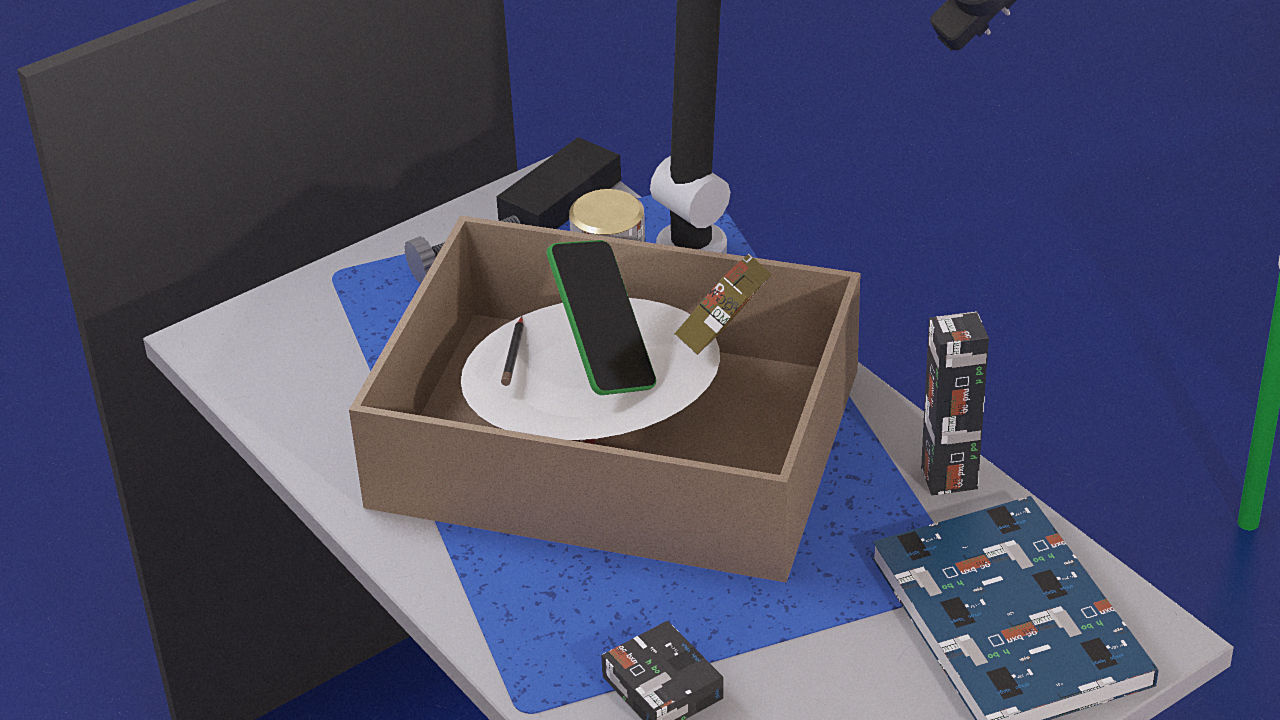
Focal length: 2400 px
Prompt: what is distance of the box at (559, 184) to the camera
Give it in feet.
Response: 8.3 ft

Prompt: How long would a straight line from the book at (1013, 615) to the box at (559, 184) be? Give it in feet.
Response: 2.5 ft

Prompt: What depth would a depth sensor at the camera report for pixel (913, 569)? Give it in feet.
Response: 6.9 ft

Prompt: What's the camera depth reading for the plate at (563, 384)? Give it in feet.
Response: 7.3 ft

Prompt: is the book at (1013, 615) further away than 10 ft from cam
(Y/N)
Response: N

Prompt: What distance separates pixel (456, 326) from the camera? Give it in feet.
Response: 7.8 ft

